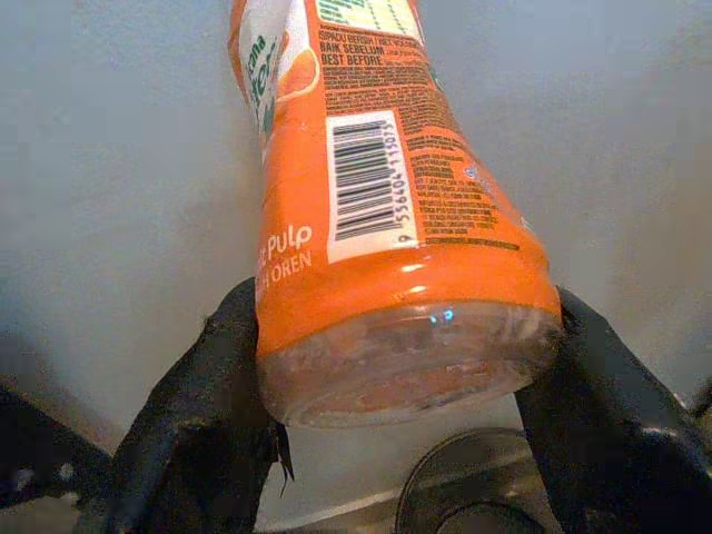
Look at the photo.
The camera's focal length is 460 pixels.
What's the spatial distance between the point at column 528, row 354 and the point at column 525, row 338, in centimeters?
0.4 centimetres

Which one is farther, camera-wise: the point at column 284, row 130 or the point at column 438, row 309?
the point at column 284, row 130

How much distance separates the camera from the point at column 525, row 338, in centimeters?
6.8 centimetres

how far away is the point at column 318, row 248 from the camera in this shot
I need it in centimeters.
6.7 centimetres

